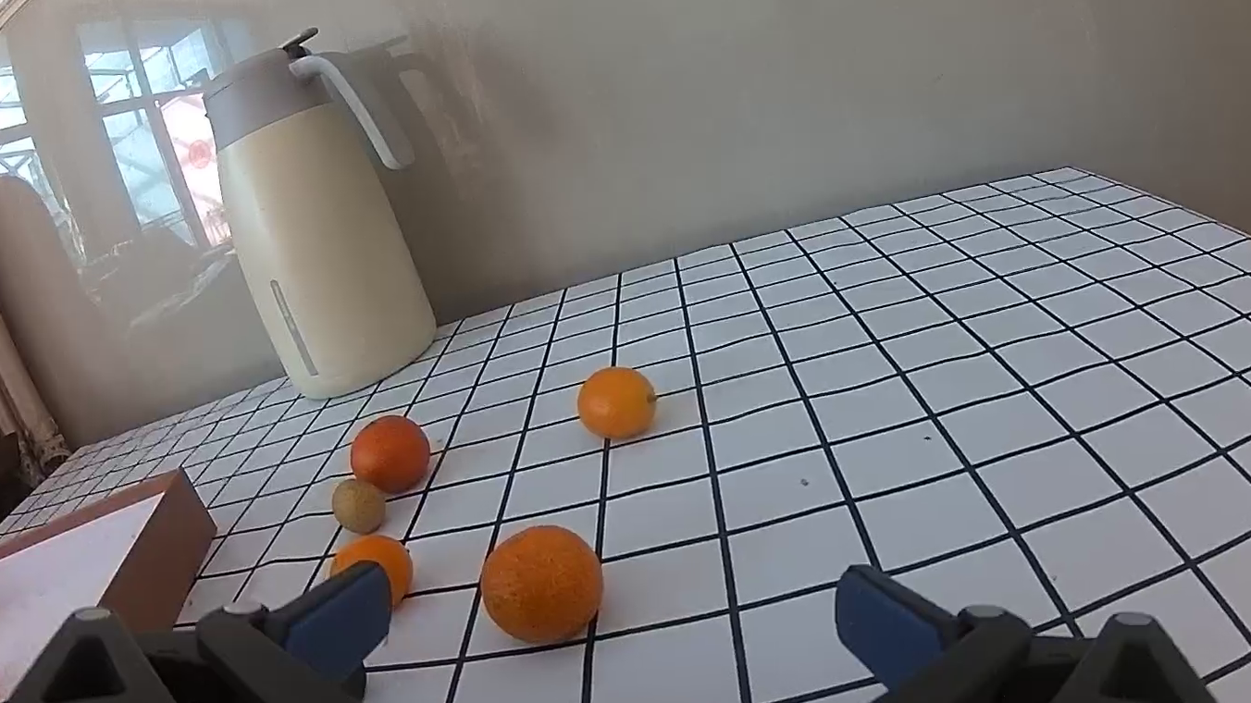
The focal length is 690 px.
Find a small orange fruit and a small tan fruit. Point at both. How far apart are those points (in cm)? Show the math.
Small orange fruit: at (541, 577), depth ≈ 20.8 cm
Small tan fruit: at (356, 502), depth ≈ 30.6 cm
Difference across the image ≈ 9.9 cm
Depth difference = 30.6 − 20.8 = 9.8 cm
Straight-line distance = √(difference across the image² + depth difference²) = √(9.9² + 9.8²) = 13.9 cm
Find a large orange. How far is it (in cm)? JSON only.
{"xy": [392, 451], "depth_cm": 33.0}
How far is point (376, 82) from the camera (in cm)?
52.7
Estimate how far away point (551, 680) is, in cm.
20.4
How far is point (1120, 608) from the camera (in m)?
0.150
